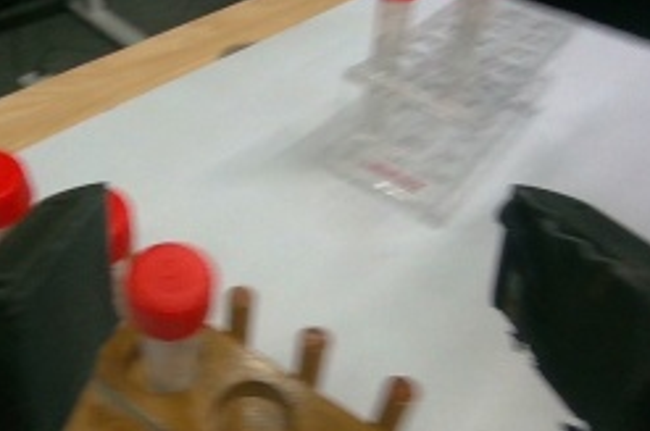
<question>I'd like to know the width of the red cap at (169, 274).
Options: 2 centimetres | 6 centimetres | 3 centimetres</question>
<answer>2 centimetres</answer>
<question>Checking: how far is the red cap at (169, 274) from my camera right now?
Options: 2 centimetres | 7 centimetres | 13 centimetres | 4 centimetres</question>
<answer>13 centimetres</answer>
